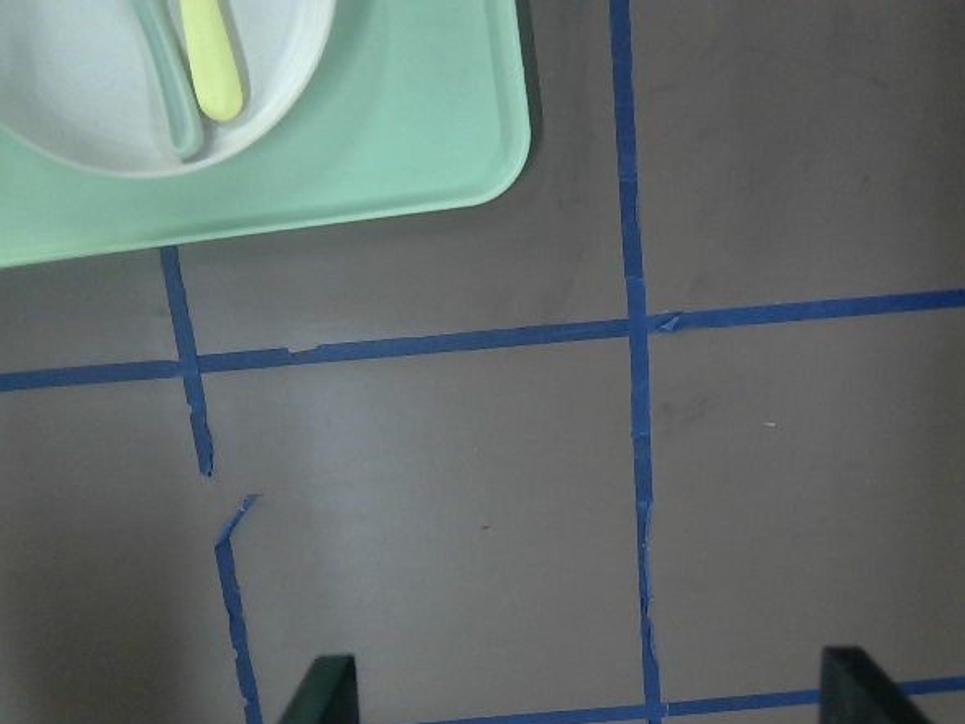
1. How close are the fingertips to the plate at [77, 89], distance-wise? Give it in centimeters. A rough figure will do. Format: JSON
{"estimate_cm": 38}
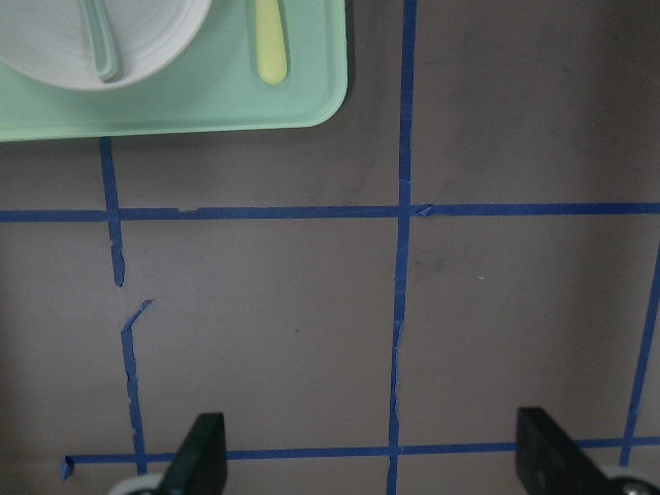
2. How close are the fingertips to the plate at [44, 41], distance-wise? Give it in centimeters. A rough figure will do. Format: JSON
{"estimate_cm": 37}
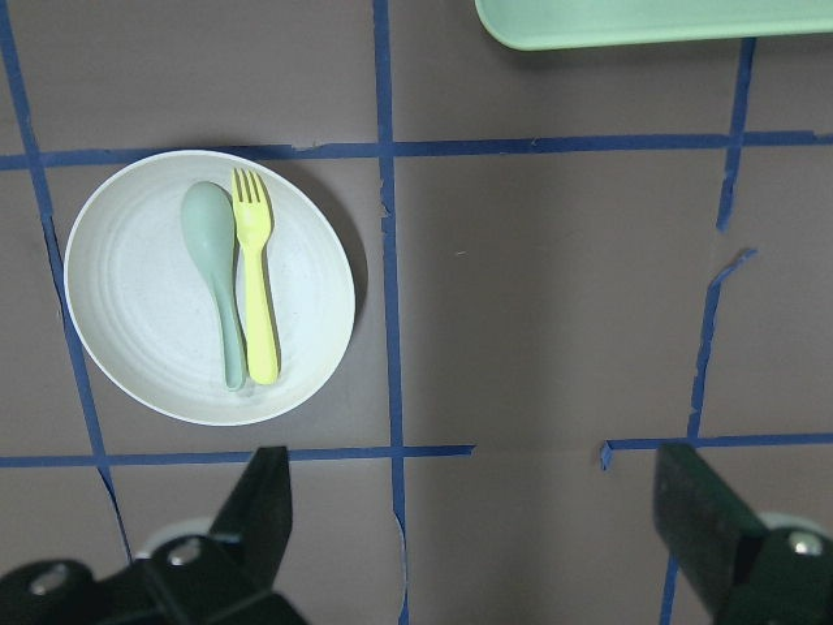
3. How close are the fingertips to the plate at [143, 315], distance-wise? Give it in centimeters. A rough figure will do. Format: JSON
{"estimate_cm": 36}
